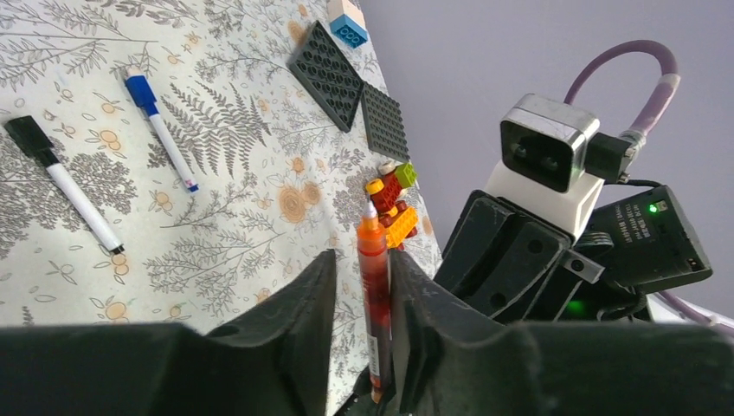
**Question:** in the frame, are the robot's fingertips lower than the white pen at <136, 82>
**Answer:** yes

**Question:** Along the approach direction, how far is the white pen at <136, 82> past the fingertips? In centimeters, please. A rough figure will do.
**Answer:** 19 centimetres

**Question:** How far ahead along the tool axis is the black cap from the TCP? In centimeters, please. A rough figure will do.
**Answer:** 11 centimetres

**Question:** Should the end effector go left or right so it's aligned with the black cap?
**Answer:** left

